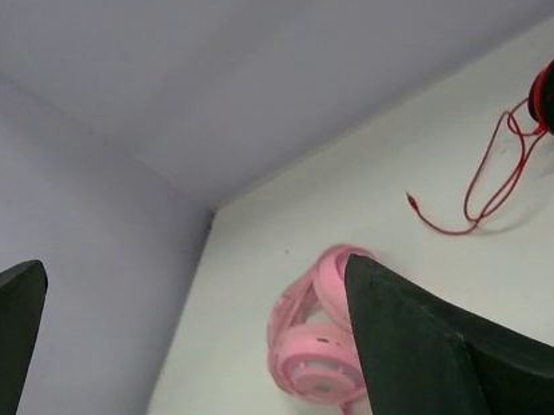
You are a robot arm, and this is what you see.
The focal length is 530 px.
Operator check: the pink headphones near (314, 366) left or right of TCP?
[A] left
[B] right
B
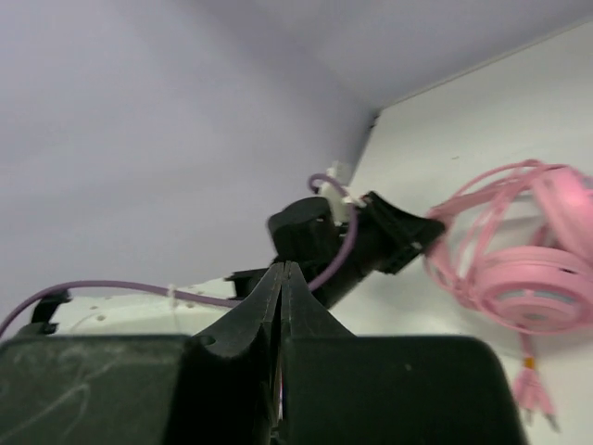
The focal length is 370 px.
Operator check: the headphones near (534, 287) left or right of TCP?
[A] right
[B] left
A
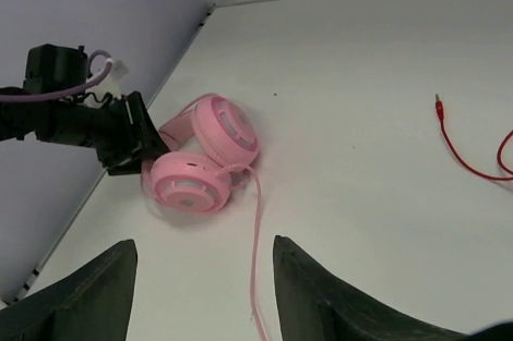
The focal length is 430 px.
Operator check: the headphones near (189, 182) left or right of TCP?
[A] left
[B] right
A
